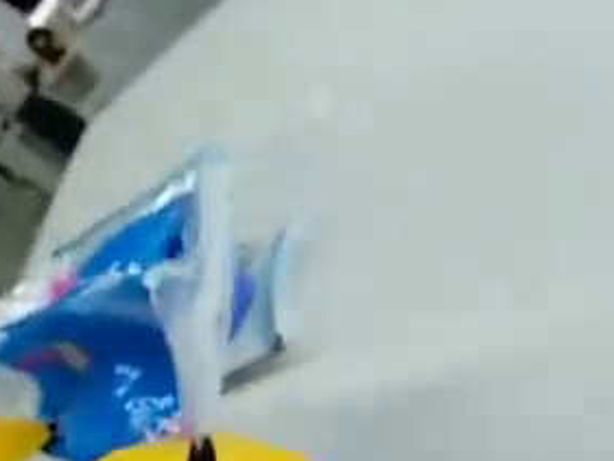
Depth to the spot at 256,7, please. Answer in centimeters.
72.7 centimeters
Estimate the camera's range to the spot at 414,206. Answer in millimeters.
305 millimeters
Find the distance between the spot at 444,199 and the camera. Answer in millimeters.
291 millimeters
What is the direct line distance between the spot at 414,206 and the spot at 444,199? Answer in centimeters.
2.3 centimeters
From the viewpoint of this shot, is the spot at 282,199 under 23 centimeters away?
no
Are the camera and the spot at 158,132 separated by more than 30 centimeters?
yes
